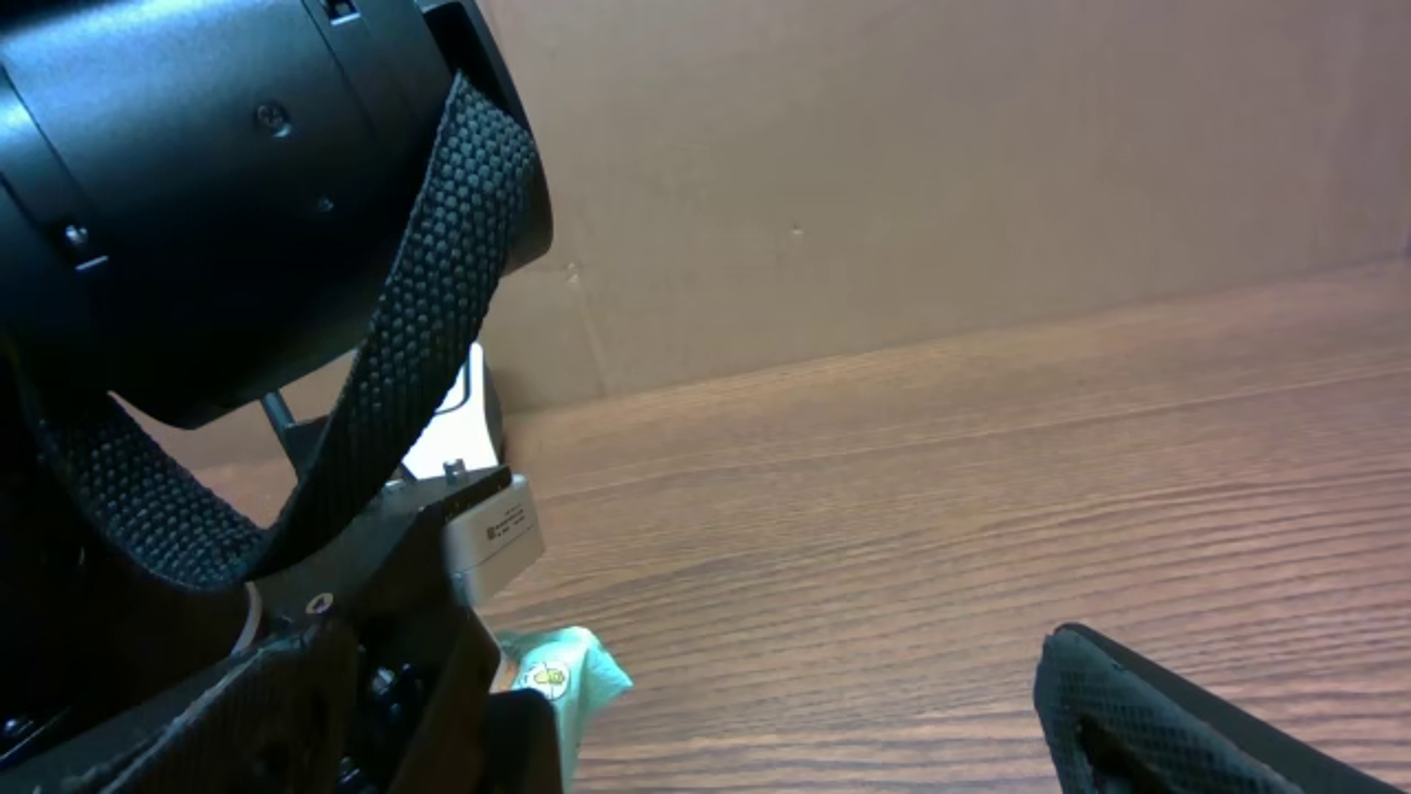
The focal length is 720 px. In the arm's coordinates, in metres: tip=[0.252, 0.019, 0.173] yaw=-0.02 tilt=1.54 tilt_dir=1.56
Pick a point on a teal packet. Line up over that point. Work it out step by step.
Teal packet: pixel (556, 662)
Where the gripper would land: below the picture
Offset right in the picture ≈ -0.052 m
Offset up in the picture ≈ 0.068 m
Picture right, in the arm's axes = (cos(yaw), sin(yaw)) = (cos(-0.02), sin(-0.02)) = (1.000, -0.020)
Picture up, in the arm's axes = (-sin(yaw), cos(yaw)) = (0.020, 1.000)
Move = offset right × picture right + offset up × picture up = -0.052 × (1.000, -0.020) + 0.068 × (0.020, 1.000) = (-0.051, 0.069) m
Target = tip + move = (0.252, 0.019) + (-0.051, 0.069) = (0.201, 0.088) m
Distance to move = √((-0.051)² + 0.069²) = 0.086 m
Already lined up (within 0.02 m)? 0.086 ≥ 0.02, so no
